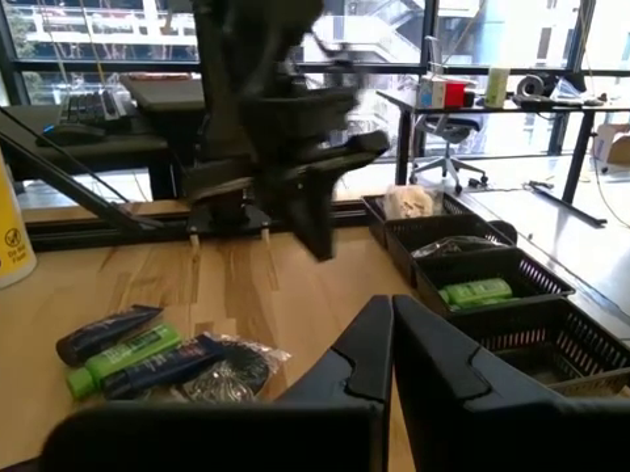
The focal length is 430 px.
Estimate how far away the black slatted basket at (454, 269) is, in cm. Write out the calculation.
Actual span ≈ 16.2 cm
Opposite edges: (418, 290), (552, 272)
Span in the image = √((552 - 418)² + (290 - 272)²) = 135 px
Depth = focal length · actual span / span in the image = 430 · 16.2 / 135 = 51.6 cm
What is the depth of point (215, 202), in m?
0.67
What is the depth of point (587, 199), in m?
3.35
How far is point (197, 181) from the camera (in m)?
0.30
